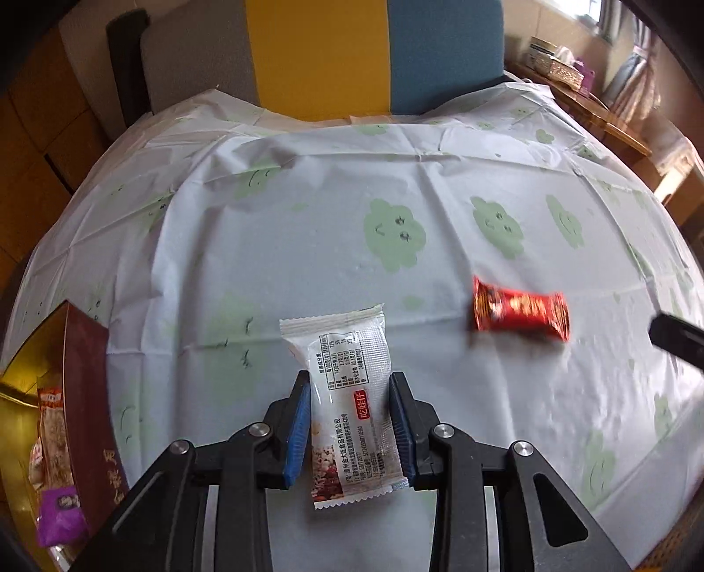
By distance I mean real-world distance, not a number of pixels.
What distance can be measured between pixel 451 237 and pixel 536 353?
10.2 cm

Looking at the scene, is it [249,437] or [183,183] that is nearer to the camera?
[249,437]

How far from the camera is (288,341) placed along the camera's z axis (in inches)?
4.71

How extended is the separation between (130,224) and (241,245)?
0.173m

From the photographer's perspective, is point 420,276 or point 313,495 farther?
point 420,276

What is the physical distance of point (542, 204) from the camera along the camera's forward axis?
0.207 m

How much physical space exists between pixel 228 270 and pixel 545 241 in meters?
0.259

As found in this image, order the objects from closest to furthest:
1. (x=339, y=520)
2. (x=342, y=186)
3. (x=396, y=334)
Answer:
(x=339, y=520) < (x=396, y=334) < (x=342, y=186)

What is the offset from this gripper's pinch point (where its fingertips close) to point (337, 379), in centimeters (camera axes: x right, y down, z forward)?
(-0.5, -0.5, -2.3)

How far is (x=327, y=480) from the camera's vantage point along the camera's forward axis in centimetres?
8.9

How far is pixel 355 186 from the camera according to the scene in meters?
0.208

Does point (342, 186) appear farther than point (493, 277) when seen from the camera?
Yes

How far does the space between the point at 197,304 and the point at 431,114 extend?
774 mm

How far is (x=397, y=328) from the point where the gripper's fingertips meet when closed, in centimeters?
4.4

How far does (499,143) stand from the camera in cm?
25.1

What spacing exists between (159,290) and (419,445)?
203 millimetres

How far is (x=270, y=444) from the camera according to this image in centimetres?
7.1

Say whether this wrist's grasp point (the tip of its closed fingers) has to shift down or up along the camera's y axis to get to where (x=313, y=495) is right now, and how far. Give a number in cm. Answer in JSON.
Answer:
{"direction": "down", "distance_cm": 3.8}

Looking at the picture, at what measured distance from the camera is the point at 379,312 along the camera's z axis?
5.05 inches

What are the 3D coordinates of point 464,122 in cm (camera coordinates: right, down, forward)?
(27.7, -44.9, 49.8)

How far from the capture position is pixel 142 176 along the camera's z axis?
261mm

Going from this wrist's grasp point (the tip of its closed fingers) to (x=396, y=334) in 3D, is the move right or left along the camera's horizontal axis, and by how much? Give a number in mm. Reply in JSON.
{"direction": "right", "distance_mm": 27}

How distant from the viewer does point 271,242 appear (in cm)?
18.3

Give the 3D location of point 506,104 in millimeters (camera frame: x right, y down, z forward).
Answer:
(419, -543, 479)

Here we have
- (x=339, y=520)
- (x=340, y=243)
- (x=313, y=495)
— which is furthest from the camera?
(x=340, y=243)

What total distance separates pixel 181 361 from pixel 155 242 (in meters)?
0.117

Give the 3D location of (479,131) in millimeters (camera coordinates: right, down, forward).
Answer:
(166, -225, 263)
